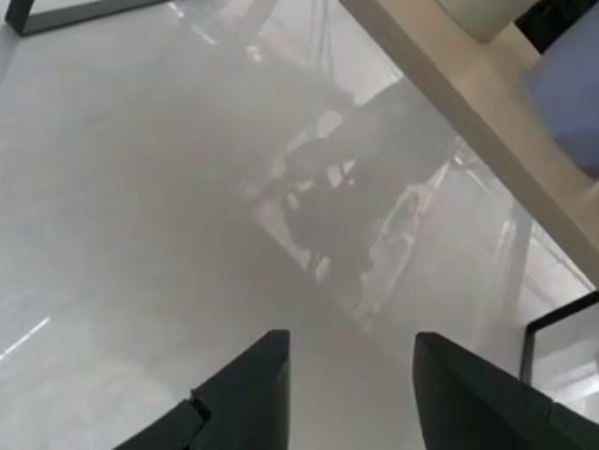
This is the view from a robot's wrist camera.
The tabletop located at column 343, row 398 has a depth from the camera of 27.1 cm.
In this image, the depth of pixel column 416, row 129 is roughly 47.8 cm.
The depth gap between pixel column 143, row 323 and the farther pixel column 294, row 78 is 17.2 cm.
